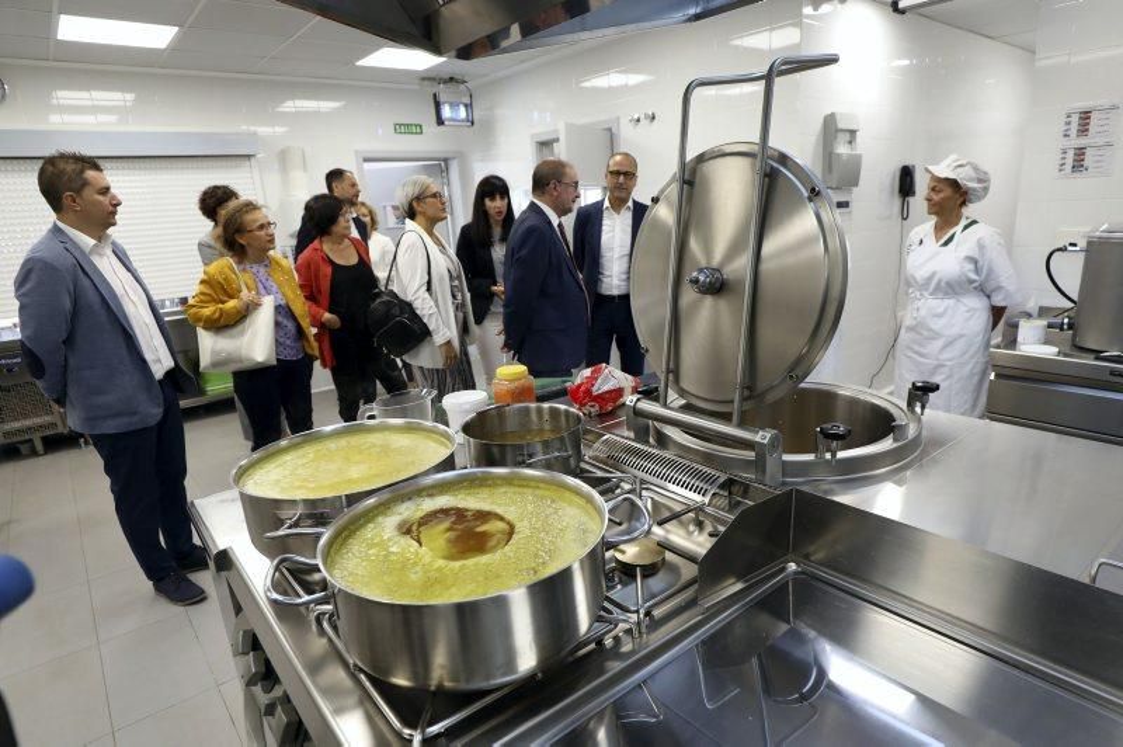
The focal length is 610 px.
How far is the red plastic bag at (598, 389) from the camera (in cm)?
144.1
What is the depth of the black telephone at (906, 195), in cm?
407.4
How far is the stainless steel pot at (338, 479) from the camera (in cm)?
87.6
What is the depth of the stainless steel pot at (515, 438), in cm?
112.3
